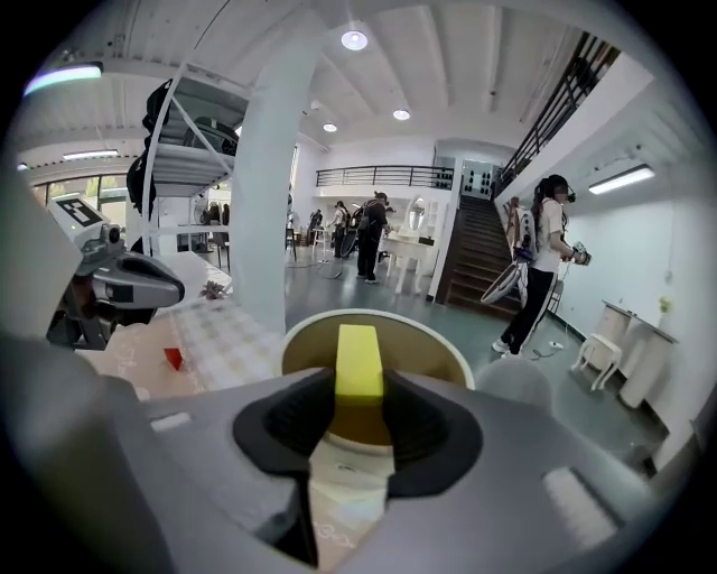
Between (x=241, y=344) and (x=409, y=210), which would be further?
(x=409, y=210)

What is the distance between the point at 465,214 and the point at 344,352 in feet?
7.796

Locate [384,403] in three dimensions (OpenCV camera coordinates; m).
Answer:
(0.015, 0.076, 0.097)

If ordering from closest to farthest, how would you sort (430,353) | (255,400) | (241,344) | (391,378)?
(255,400) < (391,378) < (430,353) < (241,344)

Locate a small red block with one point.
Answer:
(170, 357)

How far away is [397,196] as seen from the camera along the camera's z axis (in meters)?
5.248

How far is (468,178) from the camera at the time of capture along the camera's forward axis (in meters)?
4.545

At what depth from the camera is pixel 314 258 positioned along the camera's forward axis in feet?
13.313

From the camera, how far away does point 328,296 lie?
2.164m

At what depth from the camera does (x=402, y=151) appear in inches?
190.70

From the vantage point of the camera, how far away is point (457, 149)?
418.0cm

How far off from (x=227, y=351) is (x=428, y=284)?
316.0cm

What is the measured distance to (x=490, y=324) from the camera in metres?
1.796

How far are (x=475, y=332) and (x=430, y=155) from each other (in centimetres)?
588.9

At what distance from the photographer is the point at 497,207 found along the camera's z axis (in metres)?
3.799

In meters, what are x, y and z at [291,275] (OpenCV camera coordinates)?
(-1.208, -0.200, 2.798)

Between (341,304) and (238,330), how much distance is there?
1.584m

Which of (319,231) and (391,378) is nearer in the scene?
(391,378)
